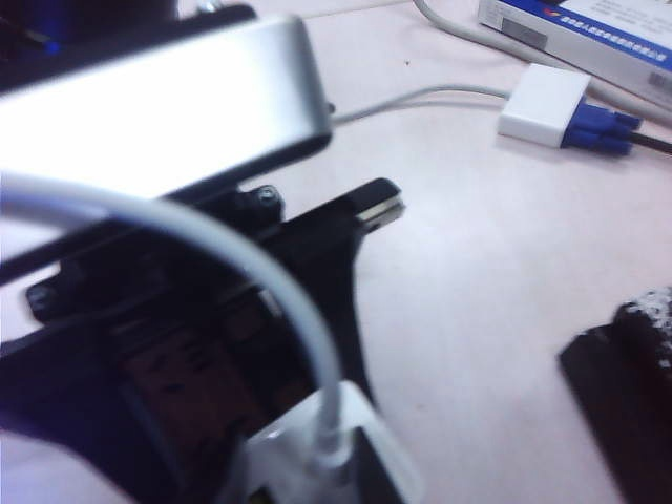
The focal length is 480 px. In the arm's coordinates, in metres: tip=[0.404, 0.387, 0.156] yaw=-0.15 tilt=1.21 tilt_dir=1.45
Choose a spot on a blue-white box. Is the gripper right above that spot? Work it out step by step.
Blue-white box: pixel (616, 39)
Spot straight below the gripper: (308, 459)
Gap right in the image ≈ 0.180 m
Gap up in the image ≈ 0.279 m
Image right, in the arm's axes = (cos(yaw), sin(yaw)) = (cos(-0.15), sin(-0.15)) = (0.989, -0.149)
Image up, in the arm's axes = (-sin(yaw), cos(yaw)) = (0.149, 0.989)
Move = gap right · image right + gap up · image up = 0.180 · (0.989, -0.149) + 0.279 · (0.149, 0.989) = (0.220, 0.249) m
Target = tip + move = (0.404, 0.387) + (0.220, 0.249) = (0.624, 0.636) m
Length of the move = √(0.220² + 0.249²) = 0.332 m
Lined up (within 0.02 m)? 0.332 ≥ 0.02, so no
